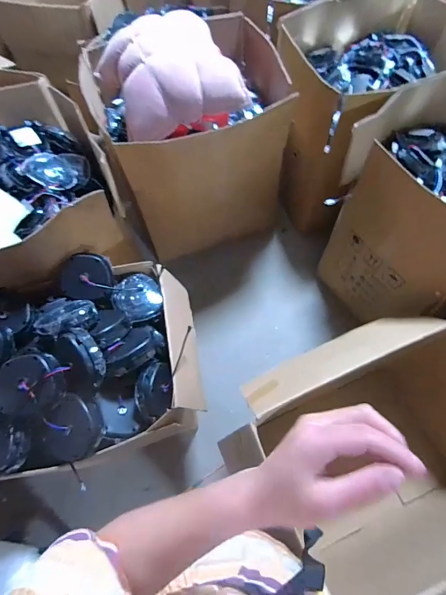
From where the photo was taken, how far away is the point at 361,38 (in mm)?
1423

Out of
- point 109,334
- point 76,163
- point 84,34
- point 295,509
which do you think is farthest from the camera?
point 84,34

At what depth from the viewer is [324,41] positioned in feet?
4.638

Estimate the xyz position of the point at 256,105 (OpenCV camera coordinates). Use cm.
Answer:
(12.5, -72.0, 123.0)

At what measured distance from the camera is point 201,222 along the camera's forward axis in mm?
1519

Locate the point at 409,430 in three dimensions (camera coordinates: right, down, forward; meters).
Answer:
(0.621, 0.440, 1.082)

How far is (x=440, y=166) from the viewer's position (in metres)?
1.076

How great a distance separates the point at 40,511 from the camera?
3.625 feet

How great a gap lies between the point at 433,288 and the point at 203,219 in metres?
0.956

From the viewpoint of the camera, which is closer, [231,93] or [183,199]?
[231,93]

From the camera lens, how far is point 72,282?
974mm

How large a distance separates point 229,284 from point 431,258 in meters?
0.919

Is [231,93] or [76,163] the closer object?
[231,93]

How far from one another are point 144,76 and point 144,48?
0.087 meters

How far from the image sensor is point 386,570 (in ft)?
3.210

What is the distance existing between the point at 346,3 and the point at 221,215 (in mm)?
992

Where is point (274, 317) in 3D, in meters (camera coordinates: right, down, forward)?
(0.268, 0.103, 1.698)

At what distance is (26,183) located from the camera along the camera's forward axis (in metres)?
1.075

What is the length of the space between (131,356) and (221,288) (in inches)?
34.03

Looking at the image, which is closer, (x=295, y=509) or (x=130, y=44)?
(x=295, y=509)

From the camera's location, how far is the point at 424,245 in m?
0.981

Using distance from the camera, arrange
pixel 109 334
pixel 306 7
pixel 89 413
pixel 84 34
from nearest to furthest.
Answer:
pixel 89 413
pixel 109 334
pixel 306 7
pixel 84 34

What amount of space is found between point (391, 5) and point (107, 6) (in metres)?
1.540
